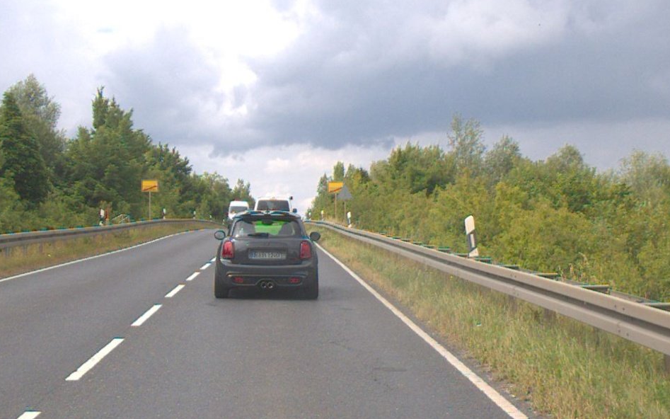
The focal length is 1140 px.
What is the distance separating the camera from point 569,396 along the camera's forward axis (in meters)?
8.50

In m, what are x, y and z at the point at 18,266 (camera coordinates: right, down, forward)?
(-7.20, 1.24, 25.73)

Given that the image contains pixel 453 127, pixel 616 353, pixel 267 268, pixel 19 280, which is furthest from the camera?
pixel 453 127

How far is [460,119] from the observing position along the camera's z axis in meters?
71.1

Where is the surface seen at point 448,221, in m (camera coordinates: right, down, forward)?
(3.20, 0.30, 32.52)

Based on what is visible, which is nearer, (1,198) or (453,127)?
(1,198)

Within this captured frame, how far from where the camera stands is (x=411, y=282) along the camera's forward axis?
66.2ft

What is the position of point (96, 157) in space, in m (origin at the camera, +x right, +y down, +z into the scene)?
(-15.16, -3.17, 72.14)

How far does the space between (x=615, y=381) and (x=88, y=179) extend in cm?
6592

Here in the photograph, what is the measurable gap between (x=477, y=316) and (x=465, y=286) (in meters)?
3.42

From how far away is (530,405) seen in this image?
8.82 meters

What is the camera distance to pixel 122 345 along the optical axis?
12411mm

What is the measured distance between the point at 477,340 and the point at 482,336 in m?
0.07

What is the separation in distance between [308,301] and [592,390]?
33.6 feet

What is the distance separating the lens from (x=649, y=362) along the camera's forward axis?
933 cm

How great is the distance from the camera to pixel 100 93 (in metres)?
78.8

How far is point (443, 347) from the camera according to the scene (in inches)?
492

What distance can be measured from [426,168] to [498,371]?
61.9 metres

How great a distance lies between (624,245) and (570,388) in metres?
9.95

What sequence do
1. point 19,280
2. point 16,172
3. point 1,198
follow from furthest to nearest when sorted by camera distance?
point 16,172 > point 1,198 > point 19,280

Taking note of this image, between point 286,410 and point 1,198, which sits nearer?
point 286,410

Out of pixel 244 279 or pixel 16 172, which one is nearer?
pixel 244 279

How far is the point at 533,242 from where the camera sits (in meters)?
22.6
